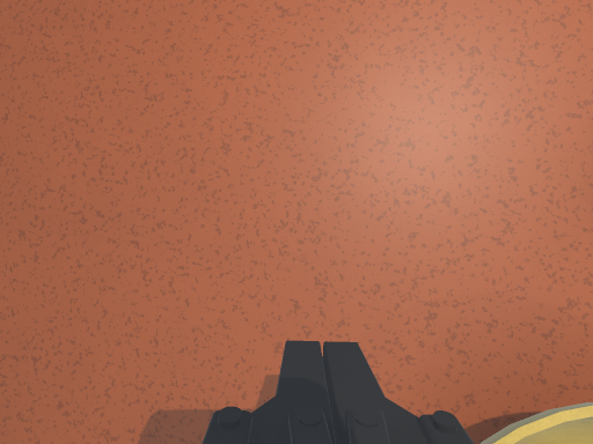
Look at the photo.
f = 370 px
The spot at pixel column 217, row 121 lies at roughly 7 inches from the camera.
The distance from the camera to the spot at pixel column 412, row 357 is 6 inches.
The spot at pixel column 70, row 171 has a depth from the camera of 7 inches.
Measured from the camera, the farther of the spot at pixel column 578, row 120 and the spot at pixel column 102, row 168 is the spot at pixel column 102, row 168.
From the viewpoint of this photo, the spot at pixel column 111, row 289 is 7 inches away.
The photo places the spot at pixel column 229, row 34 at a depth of 7 inches.
